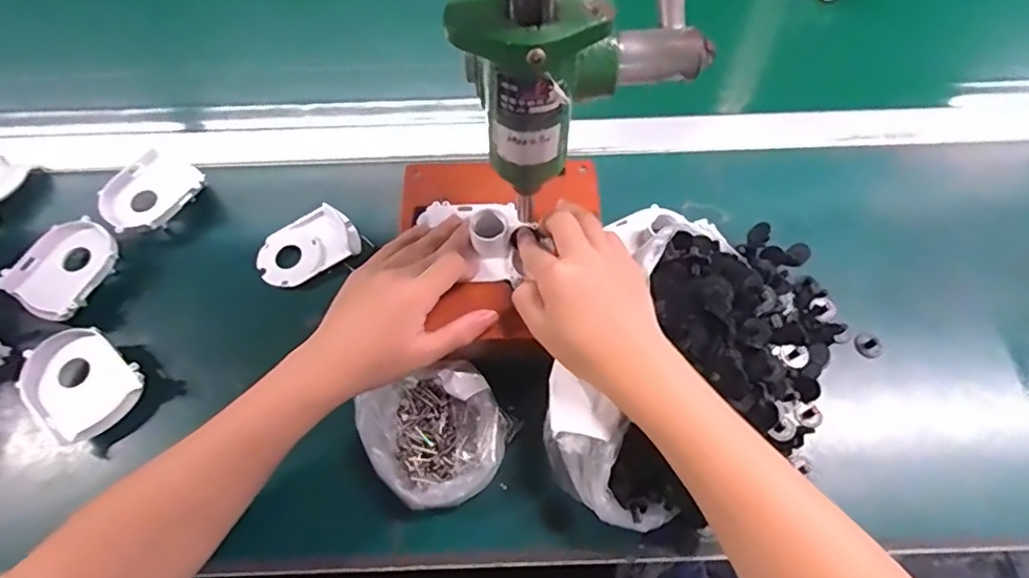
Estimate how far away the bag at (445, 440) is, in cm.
42.9
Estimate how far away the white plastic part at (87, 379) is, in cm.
44.2
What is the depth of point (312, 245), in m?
0.499
